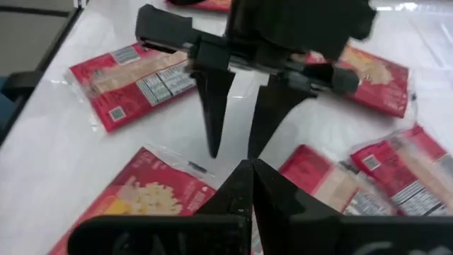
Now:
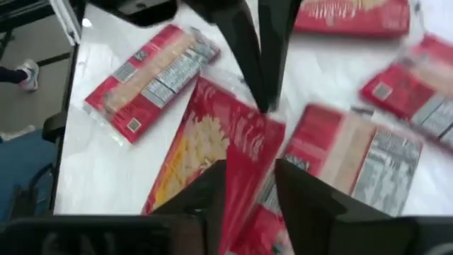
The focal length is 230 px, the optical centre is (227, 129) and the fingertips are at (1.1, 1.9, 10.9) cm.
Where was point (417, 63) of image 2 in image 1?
[405, 147]
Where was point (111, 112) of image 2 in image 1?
[96, 92]
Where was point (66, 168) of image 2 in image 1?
[19, 134]
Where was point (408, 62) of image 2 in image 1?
[397, 144]
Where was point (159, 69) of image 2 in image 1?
[163, 66]
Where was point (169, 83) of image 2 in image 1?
[169, 83]
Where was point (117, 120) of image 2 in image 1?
[99, 102]
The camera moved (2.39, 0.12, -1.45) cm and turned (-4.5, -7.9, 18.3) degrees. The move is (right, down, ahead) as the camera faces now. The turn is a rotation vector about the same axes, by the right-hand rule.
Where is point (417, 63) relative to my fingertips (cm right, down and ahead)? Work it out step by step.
Same point in image 1: (405, 147)
Lens distortion: small
Without the rotation = (405, 147) rotated by (4.5, 7.9, -18.3) degrees = (456, 60)
Disparity in x = 456 − 417 = 39 px
Pixels from centre = 456 − 227 = 229 px
Depth = (focal length × move right − pixels from centre × move ahead) ÷ disparity = (230 × 2.39 − 229 × (-1.45)) ÷ 39 = (549.7 − (-332.05)) ÷ 39 = 881.75 ÷ 39 = 22.6 cm
Right of the camera ≈ 19.0 cm
Down from the camera ≈ -6.6 cm
From the fingertips = (right, down, depth) − fingertips = (19.0, -6.6, 22.6) − (1.1, 1.9, 10.9) = (17.9, -8.5, 11.7) cm
Would the fingertips close on that exact spot? no
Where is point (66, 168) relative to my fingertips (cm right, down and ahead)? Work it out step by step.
Same point in image 1: (19, 134)
Lens distortion: small
Without the rotation = (19, 134) rotated by (4.5, 7.9, -18.3) degrees = (79, 170)
Disparity in x = 79 − 66 = 13 px
Pixels from centre = 79 − 227 = -148 px
Depth = (focal length × move right − pixels from centre × move ahead) ÷ disparity = (230 × 2.39 − (-148) × (-1.45)) ÷ 13 = (549.7 − 214.6) ÷ 13 = 335.1 ÷ 13 = 25.8 cm
Right of the camera ≈ -18.2 cm
Down from the camera ≈ 4.5 cm
From the fingertips = (right, down, depth) − fingertips = (-18.2, 4.5, 25.8) − (1.1, 1.9, 10.9) = (-19.3, 2.6, 14.9) cm
Would the fingertips close on that exact spot? no
